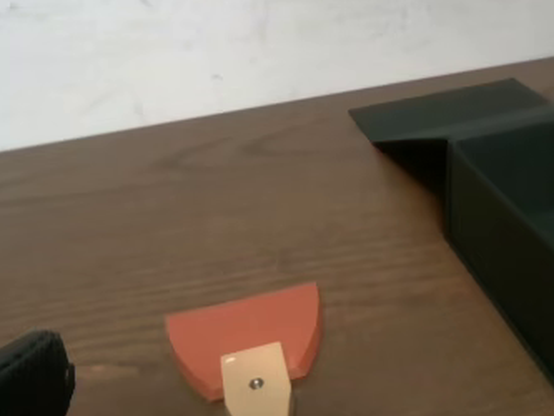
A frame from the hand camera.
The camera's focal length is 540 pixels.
camera-to-spot at x=441, y=348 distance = 0.30 m
camera-to-spot at x=147, y=77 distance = 0.57 m
camera-to-spot at x=353, y=35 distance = 0.57 m
camera-to-spot at x=247, y=283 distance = 0.37 m
camera-to-spot at x=489, y=410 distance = 0.27 m
camera-to-spot at x=406, y=155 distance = 0.48 m
